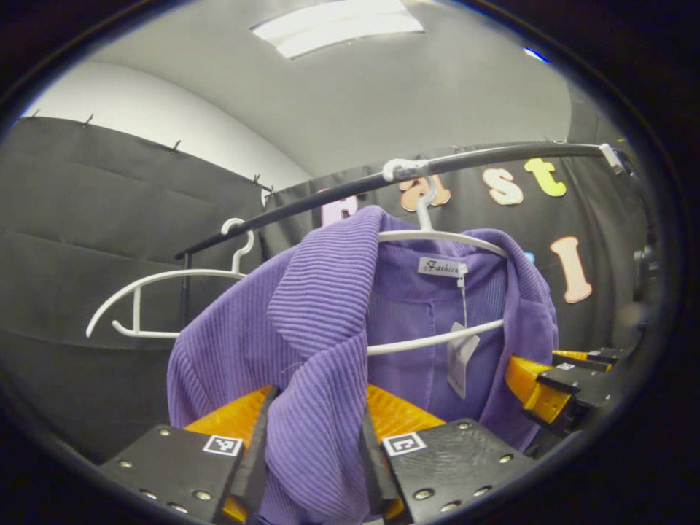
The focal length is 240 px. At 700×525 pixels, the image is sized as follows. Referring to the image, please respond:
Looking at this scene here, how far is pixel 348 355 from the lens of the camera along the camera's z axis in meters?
0.095

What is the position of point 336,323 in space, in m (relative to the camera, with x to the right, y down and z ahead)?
(-0.005, 0.031, 0.100)

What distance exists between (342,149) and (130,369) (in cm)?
302.3

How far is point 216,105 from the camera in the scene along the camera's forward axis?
160.1cm

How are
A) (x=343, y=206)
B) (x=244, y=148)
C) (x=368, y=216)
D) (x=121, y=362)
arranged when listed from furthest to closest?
(x=244, y=148), (x=343, y=206), (x=121, y=362), (x=368, y=216)

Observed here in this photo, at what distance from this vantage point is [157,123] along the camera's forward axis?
929 millimetres

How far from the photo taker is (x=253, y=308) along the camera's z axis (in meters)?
0.129

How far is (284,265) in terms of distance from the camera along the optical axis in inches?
5.64

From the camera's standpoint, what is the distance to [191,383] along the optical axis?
0.101 m

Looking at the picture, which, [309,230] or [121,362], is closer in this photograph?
[121,362]

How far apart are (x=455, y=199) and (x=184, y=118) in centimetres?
202.6

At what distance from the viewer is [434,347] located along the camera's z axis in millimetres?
190

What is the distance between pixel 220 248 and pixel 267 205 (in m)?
0.506

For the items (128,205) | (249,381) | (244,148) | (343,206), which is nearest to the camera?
(249,381)

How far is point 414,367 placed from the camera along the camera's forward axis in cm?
17.9

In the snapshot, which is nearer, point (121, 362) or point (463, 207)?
point (121, 362)

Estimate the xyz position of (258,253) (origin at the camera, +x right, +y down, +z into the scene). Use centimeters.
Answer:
(-49.1, -5.7, 118.8)

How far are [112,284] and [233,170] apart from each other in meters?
1.067

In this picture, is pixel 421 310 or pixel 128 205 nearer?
pixel 421 310

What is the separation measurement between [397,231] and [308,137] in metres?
2.736

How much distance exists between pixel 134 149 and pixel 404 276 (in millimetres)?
1336

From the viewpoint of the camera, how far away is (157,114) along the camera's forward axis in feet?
3.003

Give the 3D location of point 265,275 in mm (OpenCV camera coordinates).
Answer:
(-52, 10, 139)
